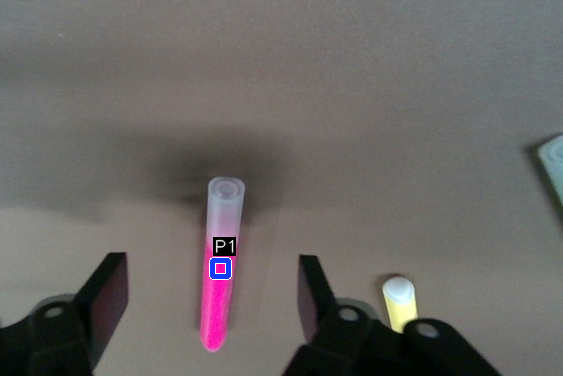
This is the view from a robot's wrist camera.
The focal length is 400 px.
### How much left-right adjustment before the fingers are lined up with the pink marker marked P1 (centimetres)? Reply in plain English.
Looks like 0.2 cm right.

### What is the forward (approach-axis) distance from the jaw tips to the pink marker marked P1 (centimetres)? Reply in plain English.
The pink marker marked P1: 3.0 cm.

